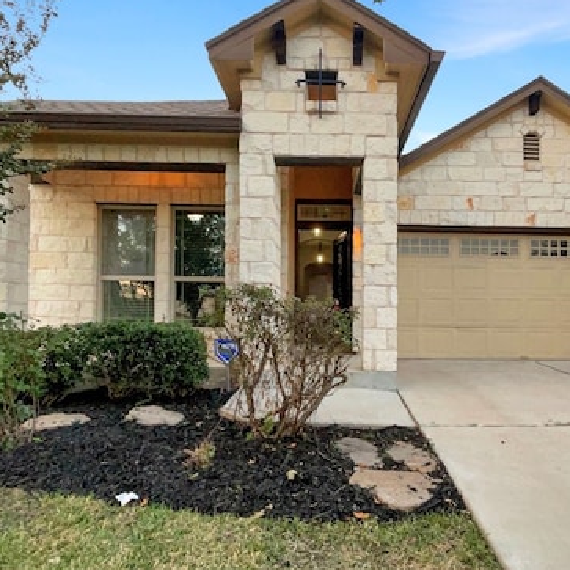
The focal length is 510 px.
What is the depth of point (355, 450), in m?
3.938
